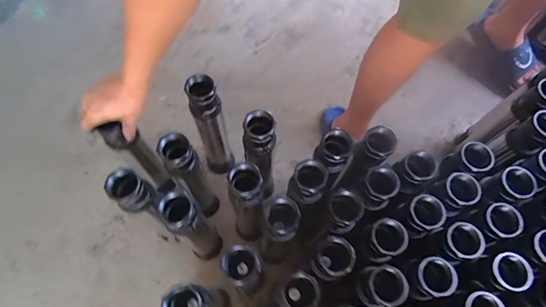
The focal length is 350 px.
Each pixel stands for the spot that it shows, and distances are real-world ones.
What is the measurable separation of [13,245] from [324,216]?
77.9cm

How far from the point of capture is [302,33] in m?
1.161

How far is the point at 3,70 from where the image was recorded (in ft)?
3.625

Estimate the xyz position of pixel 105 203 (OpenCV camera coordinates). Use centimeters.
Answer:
(-44.2, 13.3, 91.8)

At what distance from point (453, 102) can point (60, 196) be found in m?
1.144

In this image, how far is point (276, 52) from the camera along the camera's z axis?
1.132 metres

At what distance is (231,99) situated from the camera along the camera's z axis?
1044 millimetres

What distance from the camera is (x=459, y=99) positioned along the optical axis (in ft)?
3.426

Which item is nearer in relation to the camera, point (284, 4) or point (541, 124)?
point (541, 124)

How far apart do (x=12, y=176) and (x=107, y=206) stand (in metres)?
0.300

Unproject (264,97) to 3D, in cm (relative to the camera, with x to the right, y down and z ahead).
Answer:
(-2.6, -17.4, 106.7)

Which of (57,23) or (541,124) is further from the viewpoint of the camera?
(57,23)

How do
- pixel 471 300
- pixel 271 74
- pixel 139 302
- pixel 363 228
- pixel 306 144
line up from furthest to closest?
pixel 271 74
pixel 306 144
pixel 139 302
pixel 363 228
pixel 471 300

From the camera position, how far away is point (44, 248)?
2.851ft

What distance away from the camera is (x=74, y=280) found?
832 millimetres

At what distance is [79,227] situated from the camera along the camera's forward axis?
35.09 inches

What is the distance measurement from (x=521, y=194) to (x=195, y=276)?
0.707 meters

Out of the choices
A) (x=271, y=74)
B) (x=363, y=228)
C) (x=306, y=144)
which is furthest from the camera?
(x=271, y=74)

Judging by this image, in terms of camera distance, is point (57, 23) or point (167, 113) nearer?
point (167, 113)

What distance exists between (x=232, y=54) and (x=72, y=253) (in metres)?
0.721

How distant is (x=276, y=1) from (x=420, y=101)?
0.579 m

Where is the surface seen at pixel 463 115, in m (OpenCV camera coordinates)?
(0.566, -0.112, 1.031)

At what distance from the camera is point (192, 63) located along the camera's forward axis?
1079 millimetres
